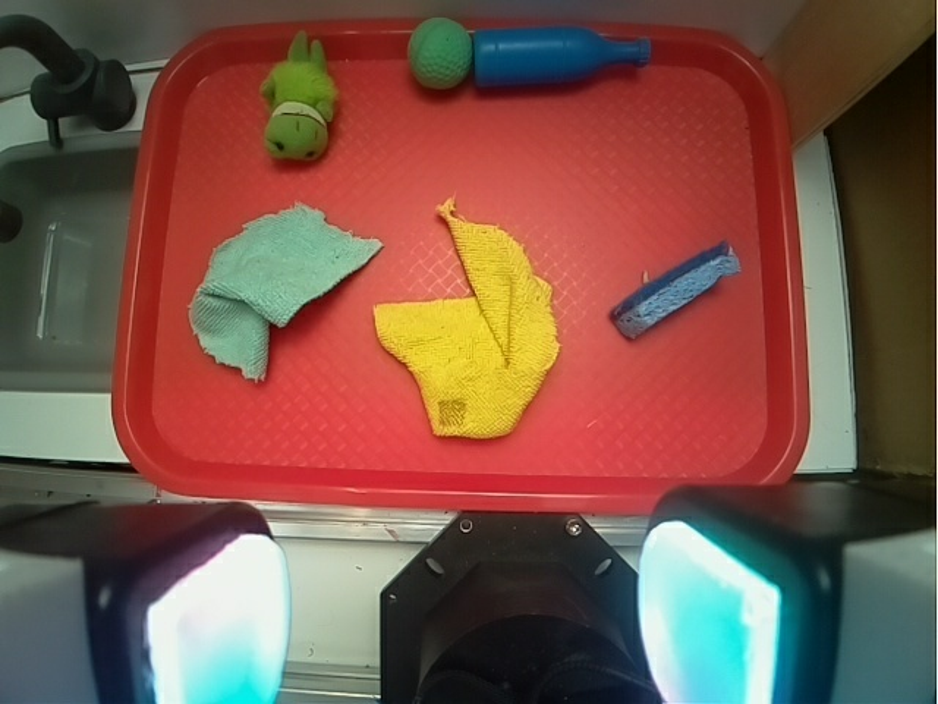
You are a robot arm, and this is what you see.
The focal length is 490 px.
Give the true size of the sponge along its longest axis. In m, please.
Approx. 0.074 m.
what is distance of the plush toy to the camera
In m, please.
Approx. 0.283 m.
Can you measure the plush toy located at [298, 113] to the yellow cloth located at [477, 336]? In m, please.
Approx. 0.171 m.
